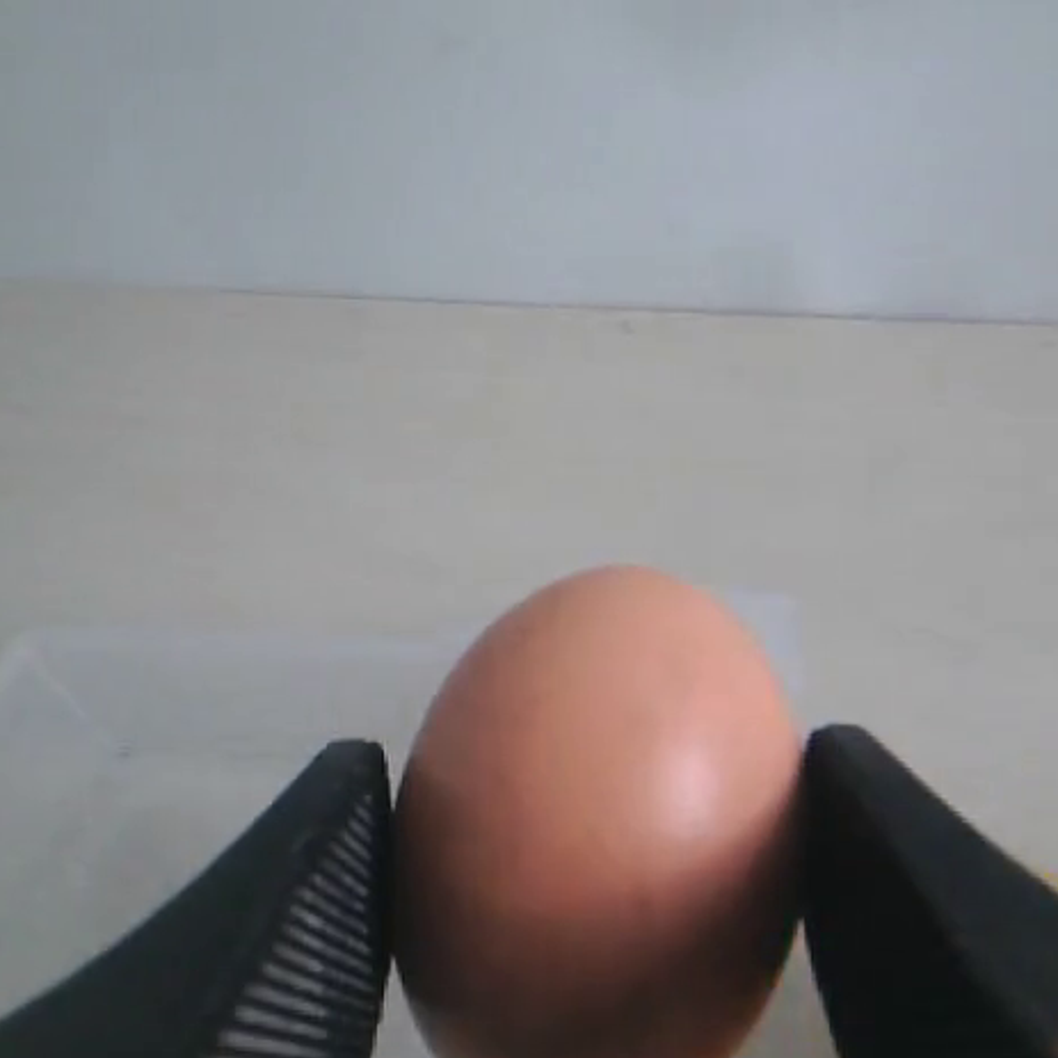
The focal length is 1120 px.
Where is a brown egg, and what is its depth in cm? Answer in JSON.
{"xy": [595, 810], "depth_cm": 9.5}
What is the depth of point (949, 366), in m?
0.418
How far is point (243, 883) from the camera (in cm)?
8.7
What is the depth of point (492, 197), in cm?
46.7
